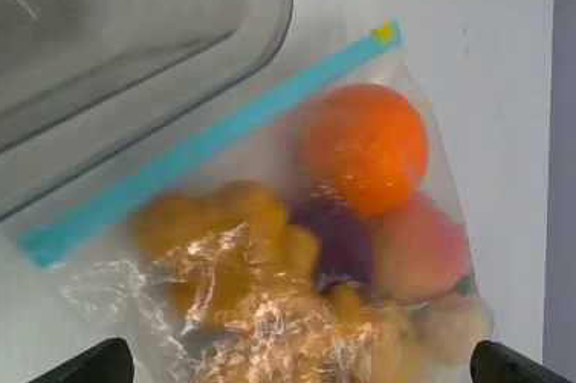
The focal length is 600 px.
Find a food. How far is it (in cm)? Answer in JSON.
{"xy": [362, 139], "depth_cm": 32.2}
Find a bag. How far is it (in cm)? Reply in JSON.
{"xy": [281, 269], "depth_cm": 29.5}
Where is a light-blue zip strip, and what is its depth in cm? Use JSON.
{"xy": [54, 241], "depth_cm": 25.5}
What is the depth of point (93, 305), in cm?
27.2
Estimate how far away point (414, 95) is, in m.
0.473
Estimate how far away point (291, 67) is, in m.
0.365
